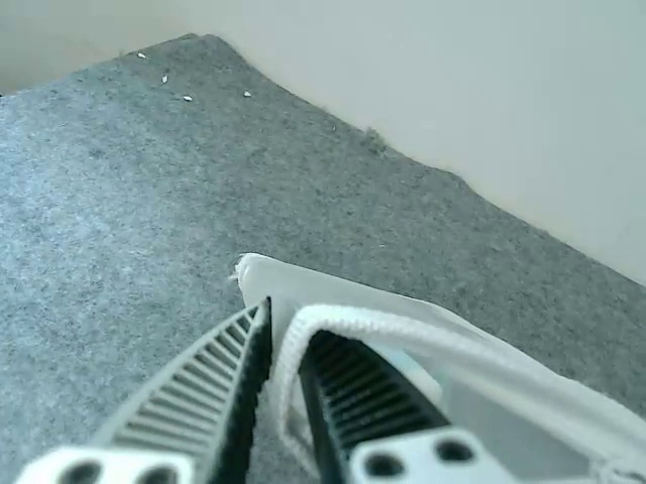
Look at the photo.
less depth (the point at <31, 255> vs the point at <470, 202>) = The point at <31, 255>.
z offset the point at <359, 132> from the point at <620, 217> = 7.0 centimeters.
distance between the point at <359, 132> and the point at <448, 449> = 39.8 centimeters.
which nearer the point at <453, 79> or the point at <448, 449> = The point at <448, 449>.
